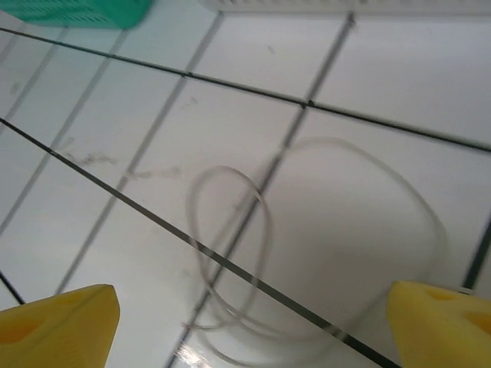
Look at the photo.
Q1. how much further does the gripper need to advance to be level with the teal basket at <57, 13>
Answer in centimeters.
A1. That'd be 25.3 cm.

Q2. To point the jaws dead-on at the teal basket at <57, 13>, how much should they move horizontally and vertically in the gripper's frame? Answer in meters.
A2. Move 0.178 m to the left and 0.093 m up.

